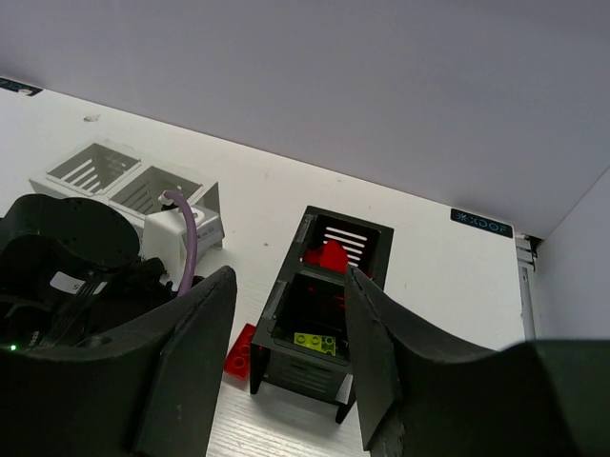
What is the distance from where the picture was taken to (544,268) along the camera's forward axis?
24.70 inches

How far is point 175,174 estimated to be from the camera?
1.510 feet

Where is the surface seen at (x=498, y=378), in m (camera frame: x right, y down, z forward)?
(0.020, 0.015, 0.039)

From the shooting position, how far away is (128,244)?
9.45 inches

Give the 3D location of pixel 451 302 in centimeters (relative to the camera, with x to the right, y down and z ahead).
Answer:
(21.0, 9.8, 53.6)

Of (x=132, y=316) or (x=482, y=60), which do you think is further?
(x=482, y=60)

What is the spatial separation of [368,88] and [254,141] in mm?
243

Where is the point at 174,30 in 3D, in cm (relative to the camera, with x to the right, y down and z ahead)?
(-21.6, -33.7, 61.2)

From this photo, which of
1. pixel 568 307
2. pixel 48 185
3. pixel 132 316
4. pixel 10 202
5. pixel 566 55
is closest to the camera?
pixel 132 316

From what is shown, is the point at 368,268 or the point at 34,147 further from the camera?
the point at 34,147

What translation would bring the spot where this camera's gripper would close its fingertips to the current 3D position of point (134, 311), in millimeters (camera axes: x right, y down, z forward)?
(-128, 44, 142)

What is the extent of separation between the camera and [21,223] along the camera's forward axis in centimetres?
20.1

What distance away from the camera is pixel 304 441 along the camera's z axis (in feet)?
1.292

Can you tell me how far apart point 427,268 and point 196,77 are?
0.511 metres

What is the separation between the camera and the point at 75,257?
209 millimetres

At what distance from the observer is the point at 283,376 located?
39.4 cm

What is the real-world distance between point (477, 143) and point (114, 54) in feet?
2.155

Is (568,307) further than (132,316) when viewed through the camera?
Yes

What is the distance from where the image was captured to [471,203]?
0.660 meters

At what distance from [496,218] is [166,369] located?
0.698 metres

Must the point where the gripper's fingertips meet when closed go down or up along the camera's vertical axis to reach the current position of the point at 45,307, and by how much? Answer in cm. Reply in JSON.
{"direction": "down", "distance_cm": 2.9}

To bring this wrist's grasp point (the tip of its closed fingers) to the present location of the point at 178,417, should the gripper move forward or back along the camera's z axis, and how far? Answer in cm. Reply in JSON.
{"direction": "back", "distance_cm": 6.6}

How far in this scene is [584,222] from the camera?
22.07 inches

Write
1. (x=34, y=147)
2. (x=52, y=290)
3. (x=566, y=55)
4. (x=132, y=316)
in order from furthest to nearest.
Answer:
(x=34, y=147) > (x=566, y=55) > (x=132, y=316) > (x=52, y=290)

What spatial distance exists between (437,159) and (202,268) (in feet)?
1.367

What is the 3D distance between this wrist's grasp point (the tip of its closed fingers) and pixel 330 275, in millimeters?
237

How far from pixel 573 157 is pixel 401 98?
270 millimetres
